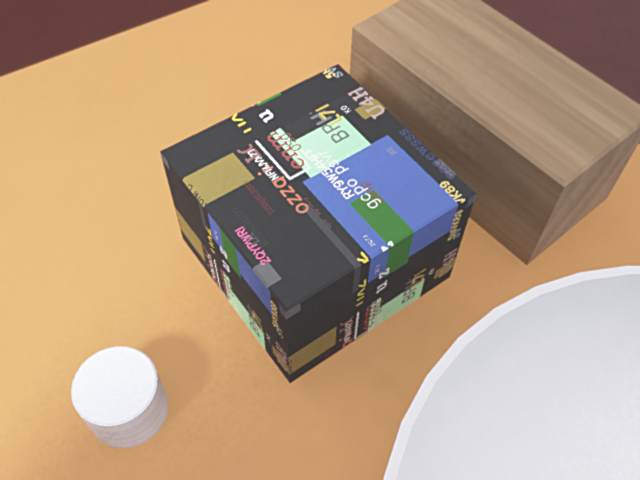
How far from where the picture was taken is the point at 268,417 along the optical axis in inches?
9.61

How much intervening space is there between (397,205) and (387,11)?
0.101 m

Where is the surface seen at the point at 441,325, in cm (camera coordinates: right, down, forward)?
(4.6, 3.2, 26.5)

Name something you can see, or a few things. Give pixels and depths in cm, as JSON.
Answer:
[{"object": "box", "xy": [317, 215], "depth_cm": 22.5}]

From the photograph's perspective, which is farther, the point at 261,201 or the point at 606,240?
the point at 606,240

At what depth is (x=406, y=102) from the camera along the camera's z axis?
28.3 cm

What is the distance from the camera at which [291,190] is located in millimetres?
231

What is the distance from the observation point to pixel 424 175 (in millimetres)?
235

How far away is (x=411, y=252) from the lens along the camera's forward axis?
0.234 metres

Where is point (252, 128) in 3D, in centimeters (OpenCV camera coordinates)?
(-2.4, -3.9, 24.6)

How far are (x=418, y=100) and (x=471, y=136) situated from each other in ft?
0.091

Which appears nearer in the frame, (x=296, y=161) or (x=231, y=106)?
(x=296, y=161)

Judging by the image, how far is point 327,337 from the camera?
0.241 m

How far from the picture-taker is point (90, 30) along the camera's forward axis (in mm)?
1685

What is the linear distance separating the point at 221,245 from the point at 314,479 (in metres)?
0.083

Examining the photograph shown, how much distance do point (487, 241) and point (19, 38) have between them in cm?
165.5

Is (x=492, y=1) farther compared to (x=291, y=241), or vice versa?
(x=492, y=1)

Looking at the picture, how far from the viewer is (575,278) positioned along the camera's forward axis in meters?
0.218
